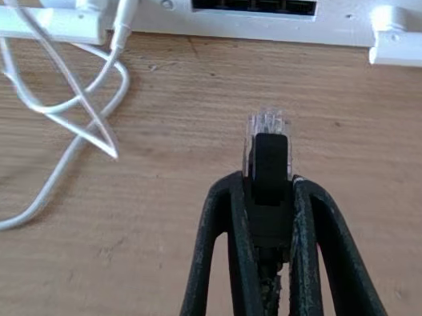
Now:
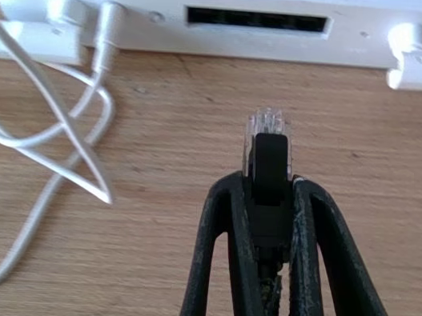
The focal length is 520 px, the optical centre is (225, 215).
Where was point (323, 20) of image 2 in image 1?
[312, 4]
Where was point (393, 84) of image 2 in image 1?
[372, 60]
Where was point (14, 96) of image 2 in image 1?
[47, 72]
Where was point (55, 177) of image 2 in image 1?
[77, 138]
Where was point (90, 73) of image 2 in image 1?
[109, 51]
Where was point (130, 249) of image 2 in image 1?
[136, 198]
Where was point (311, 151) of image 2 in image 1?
[297, 119]
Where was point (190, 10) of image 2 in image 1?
out of view
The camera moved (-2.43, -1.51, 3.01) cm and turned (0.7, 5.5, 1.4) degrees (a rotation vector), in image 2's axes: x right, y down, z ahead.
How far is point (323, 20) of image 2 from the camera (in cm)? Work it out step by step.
Same point in image 1: (312, 4)
Lens distortion: small
Without the rotation = (312, 4) rotated by (-0.7, -5.5, -1.4) degrees = (256, 12)
Shift in x = 256 − 323 = -67 px
Pixels from centre = 256 − 225 = 31 px
Depth = (focal length × move right − pixels from centre × move ahead) ÷ shift = (520 × (-2.43) − 31 × 3.01) ÷ (-67) = (-1263.6 − 93.31) ÷ (-67) = -1356.91 ÷ (-67) = 20.3 cm
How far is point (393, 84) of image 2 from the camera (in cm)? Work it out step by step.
Same point in image 1: (372, 60)
Lens distortion: small
Without the rotation = (372, 60) rotated by (-0.7, -5.5, -1.4) degrees = (315, 67)
Shift in x = 315 − 393 = -78 px
Pixels from centre = 315 − 225 = 90 px
Depth = (focal length × move right − pixels from centre × move ahead) ÷ shift = (520 × (-2.43) − 90 × 3.01) ÷ (-78) = (-1263.6 − 270.9) ÷ (-78) = -1534.5 ÷ (-78) = 19.7 cm
